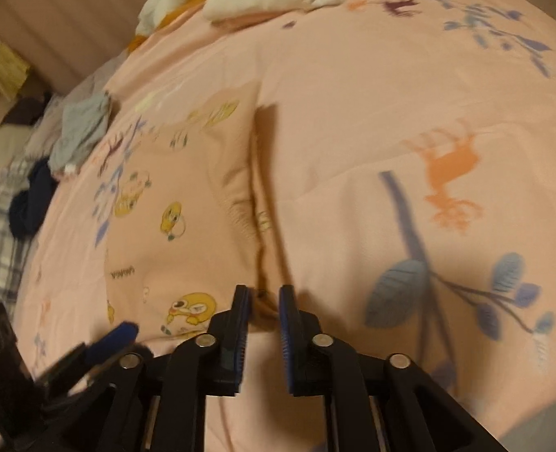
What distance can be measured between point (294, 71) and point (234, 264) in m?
0.221

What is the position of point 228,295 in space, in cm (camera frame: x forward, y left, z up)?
(13.4, 2.7, -3.8)

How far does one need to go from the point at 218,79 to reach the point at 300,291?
12.81 inches

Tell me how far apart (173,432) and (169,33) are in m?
0.736

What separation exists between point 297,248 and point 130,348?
15.7cm

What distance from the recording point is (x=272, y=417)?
108mm

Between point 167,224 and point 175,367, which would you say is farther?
point 167,224

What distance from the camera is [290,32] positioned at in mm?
298

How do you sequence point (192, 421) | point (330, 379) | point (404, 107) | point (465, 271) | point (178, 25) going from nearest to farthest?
1. point (192, 421)
2. point (330, 379)
3. point (465, 271)
4. point (404, 107)
5. point (178, 25)

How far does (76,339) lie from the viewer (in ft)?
0.690

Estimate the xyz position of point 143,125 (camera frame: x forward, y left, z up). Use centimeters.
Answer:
(38.0, 23.7, 18.1)

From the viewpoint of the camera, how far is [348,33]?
0.785 feet

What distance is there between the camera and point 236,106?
6.74 inches

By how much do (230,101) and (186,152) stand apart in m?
0.054

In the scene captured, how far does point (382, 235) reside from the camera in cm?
12.8

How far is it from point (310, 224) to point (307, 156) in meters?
0.056

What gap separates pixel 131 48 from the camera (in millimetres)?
781

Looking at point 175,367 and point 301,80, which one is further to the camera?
point 301,80

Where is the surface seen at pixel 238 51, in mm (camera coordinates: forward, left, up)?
(342, 62, 288)

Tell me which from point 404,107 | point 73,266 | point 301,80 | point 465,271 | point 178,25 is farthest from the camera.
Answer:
point 178,25

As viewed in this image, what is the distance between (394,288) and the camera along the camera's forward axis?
0.372ft

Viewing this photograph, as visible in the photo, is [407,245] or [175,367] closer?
[175,367]

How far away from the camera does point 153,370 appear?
62 millimetres
